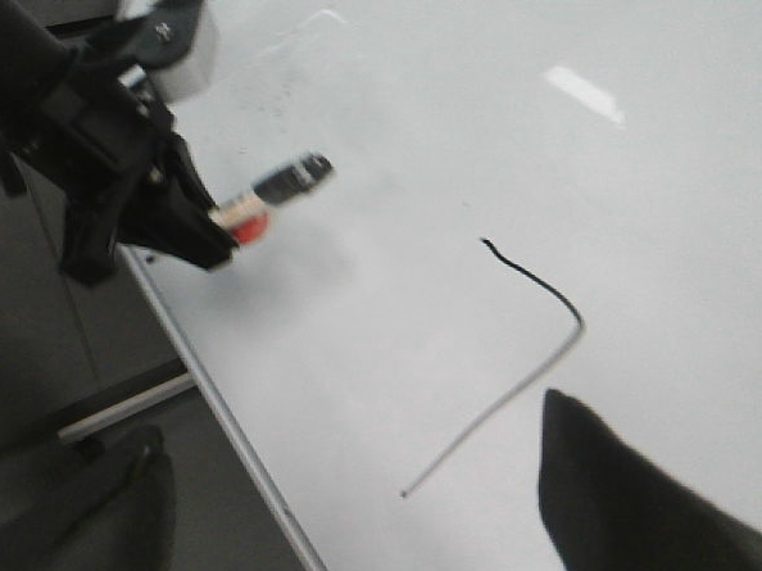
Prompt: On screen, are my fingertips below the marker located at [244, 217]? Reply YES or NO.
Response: YES.

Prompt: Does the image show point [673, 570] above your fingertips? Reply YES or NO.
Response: NO.

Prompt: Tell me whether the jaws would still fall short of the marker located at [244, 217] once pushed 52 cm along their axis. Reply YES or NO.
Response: NO.

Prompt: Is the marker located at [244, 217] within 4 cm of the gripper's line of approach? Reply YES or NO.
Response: NO.

